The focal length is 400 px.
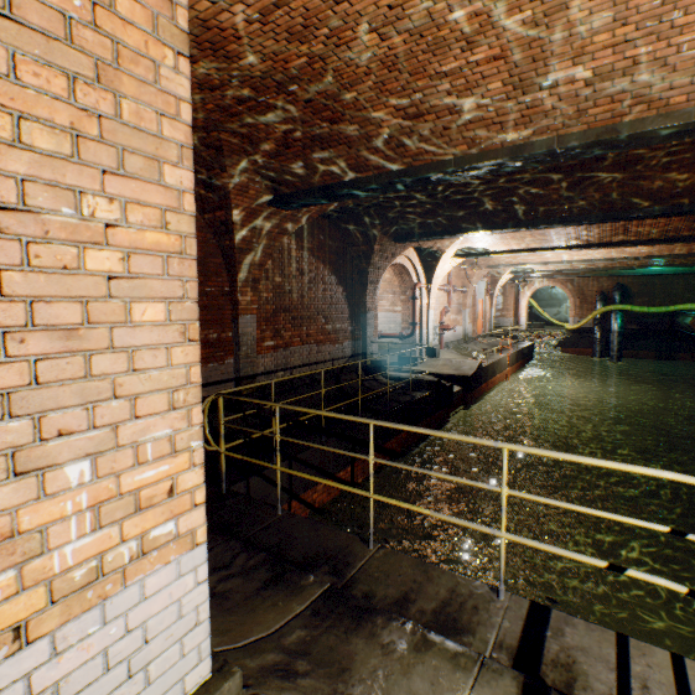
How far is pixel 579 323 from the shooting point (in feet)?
94.2

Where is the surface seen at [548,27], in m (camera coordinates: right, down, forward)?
(1.69, -2.69, 3.24)

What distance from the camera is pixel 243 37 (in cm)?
338

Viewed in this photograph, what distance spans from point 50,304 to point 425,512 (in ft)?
10.9

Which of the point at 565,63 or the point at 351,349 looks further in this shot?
the point at 351,349

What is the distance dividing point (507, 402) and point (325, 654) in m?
18.7

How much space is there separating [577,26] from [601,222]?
681 cm

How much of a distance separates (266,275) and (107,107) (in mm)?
7611

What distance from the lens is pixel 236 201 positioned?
22.3 feet

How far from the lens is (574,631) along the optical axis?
3.00 meters

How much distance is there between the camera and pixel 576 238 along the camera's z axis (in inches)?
497

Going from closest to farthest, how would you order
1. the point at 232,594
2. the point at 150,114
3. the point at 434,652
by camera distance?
the point at 150,114 → the point at 434,652 → the point at 232,594

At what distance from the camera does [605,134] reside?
14.3 ft

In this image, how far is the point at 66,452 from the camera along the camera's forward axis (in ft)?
4.43

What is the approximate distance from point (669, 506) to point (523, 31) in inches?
728

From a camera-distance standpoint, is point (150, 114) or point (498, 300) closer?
point (150, 114)

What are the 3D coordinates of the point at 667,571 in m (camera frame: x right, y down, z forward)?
(9.37, 6.55, 11.66)

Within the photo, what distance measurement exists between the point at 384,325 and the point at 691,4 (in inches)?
579

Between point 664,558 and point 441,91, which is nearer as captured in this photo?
point 441,91

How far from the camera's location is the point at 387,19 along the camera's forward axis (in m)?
3.18

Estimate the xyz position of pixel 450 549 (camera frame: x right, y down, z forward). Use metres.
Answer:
(3.01, 5.87, 11.68)

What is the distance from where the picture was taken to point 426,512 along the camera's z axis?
143 inches

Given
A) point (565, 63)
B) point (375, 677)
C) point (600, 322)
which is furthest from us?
point (600, 322)
